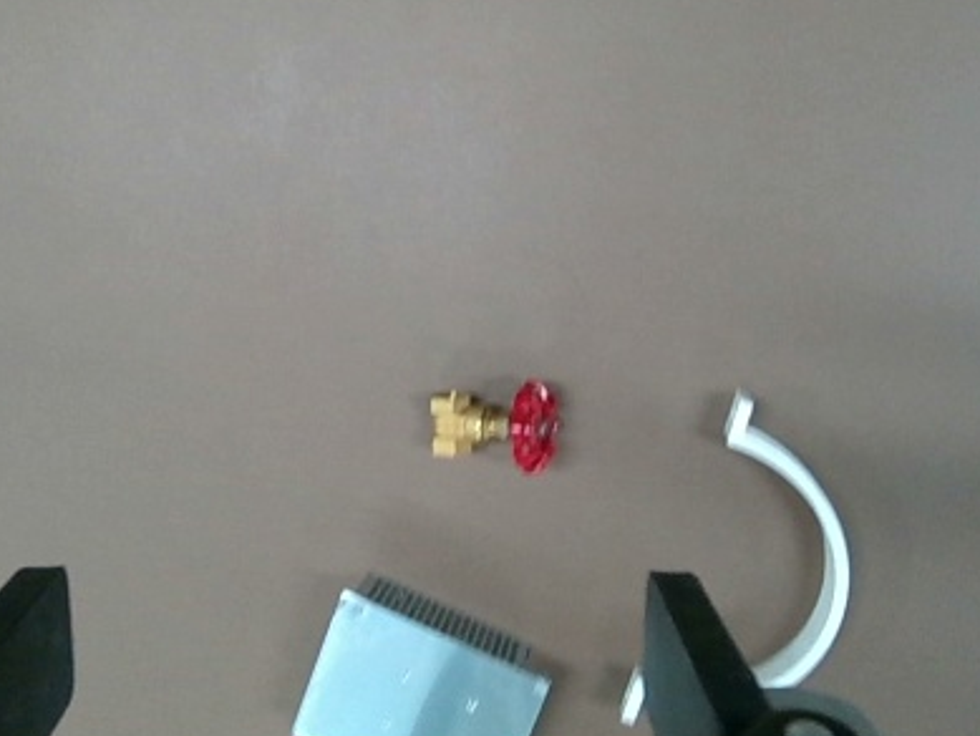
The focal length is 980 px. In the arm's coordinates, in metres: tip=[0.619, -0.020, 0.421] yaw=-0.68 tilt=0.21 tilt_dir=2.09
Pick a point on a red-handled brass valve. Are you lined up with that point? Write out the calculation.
Red-handled brass valve: at (469, 422)
Going straight down, the gripper lands at: (540, 348)
Offset right in the picture ≈ -0.039 m
Offset up in the picture ≈ -0.041 m
Picture right, in the arm's axes = (cos(yaw), sin(yaw)) = (cos(-0.68), sin(-0.68)) = (0.778, -0.629)
Picture up, in the arm's axes = (-sin(yaw), cos(yaw)) = (0.629, 0.778)
Move = offset right × picture right + offset up × picture up = -0.039 × (0.778, -0.629) + (-0.041) × (0.629, 0.778) = (-0.056, -0.007) m
Goal = tip + move = (0.619, -0.020) + (-0.056, -0.007) = (0.563, -0.027) m
Distance to move = √((-0.056)² + (-0.007)²) = 0.056 m
Lined up (within 0.02 m)? 0.056 ≥ 0.02, so no
